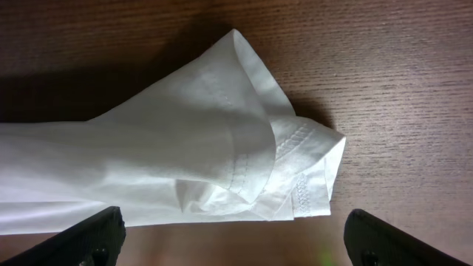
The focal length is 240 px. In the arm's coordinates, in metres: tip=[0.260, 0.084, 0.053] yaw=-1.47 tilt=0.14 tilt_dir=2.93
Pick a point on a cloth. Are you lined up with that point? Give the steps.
Cloth: pixel (202, 154)
Going straight down, the gripper lands at: (237, 160)
Gap right in the image ≈ -0.018 m
Gap up in the image ≈ 0.002 m
Image right, in the arm's axes = (cos(yaw), sin(yaw)) = (cos(-1.47), sin(-1.47)) = (0.101, -0.995)
Image up, in the arm's axes = (-sin(yaw), cos(yaw)) = (0.995, 0.101)
Move = gap right × image right + gap up × image up = -0.018 × (0.101, -0.995) + 0.002 × (0.995, 0.101) = (0.000, 0.018) m
New position = tip + move = (0.260, 0.084) + (0.000, 0.018) = (0.260, 0.102) m
Distance to move = √(0.000² + 0.018²) = 0.018 m
Lined up (within 0.02 m)? 0.018 < 0.02, so yes
